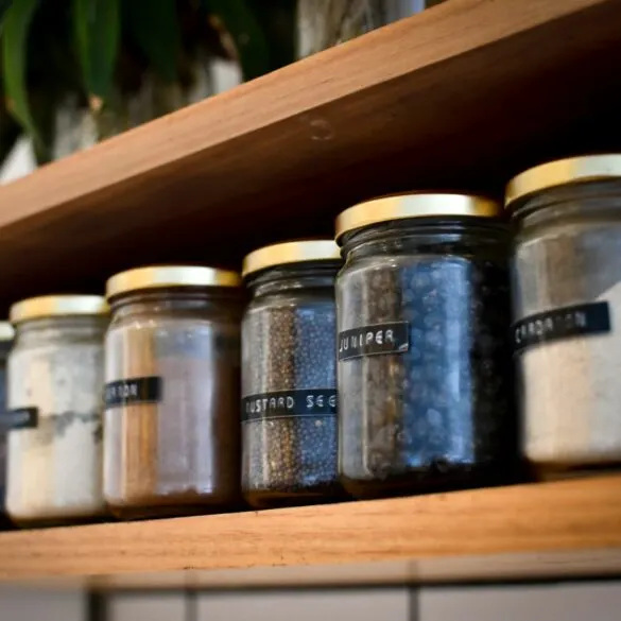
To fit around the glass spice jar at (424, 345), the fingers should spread 6.7 cm.
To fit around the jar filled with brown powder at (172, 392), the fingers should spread 5.9 cm.
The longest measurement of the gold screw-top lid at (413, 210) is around 6.5 cm.
